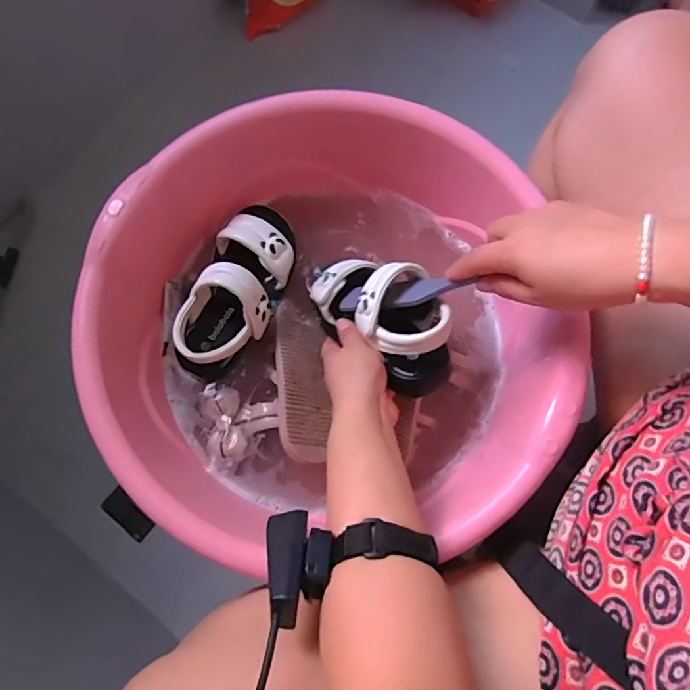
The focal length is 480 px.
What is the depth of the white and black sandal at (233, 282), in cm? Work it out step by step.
Edge pixels: (277, 212), (195, 374)
Physical size ≈ 19.5 cm
Size in pixels = √((277 - 195)² + (374 - 212)²) = 182 px
Distance from the camera = focal length × physical size / size in pixels = 480 × 19.5 / 182 = 51.4 cm
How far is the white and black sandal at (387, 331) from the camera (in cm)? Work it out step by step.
Edge pixels: (319, 315), (451, 315)
Physical size ≈ 13.5 cm
Size in pixels = 451 - 319 = 132 px
Distance from the camera = focal length × physical size / size in pixels = 480 × 13.5 / 132 = 49.1 cm
